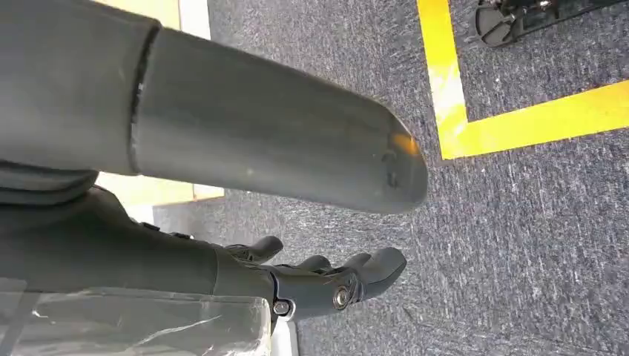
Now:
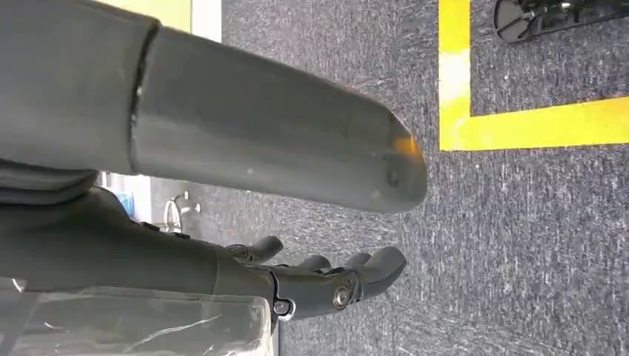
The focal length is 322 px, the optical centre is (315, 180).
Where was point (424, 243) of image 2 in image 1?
[441, 256]
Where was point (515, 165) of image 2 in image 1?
[522, 164]
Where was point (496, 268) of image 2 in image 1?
[521, 272]
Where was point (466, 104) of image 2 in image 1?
[462, 111]
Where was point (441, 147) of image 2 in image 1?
[444, 157]
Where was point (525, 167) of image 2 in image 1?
[532, 164]
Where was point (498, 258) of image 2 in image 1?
[520, 261]
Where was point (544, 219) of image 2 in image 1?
[561, 215]
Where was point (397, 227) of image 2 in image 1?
[410, 243]
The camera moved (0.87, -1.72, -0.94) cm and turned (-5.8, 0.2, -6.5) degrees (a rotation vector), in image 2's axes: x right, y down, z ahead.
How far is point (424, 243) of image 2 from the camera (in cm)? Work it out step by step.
Match in image 1: (441, 256)
Lens distortion: small
Corrected for the turn = (441, 256) rotated by (5.8, -0.2, 6.5) degrees = (430, 236)
Shift in y = 236 - 243 = -7 px, too small to triangulate
Depth: about 70.1 cm
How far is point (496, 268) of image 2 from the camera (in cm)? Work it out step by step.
Match in image 1: (521, 272)
Lens distortion: small
Corrected for the turn = (521, 272) rotated by (5.8, -0.2, 6.5) degrees = (504, 259)
Shift in y = 259 - 268 = -9 px, too small to triangulate
Depth: about 59.0 cm
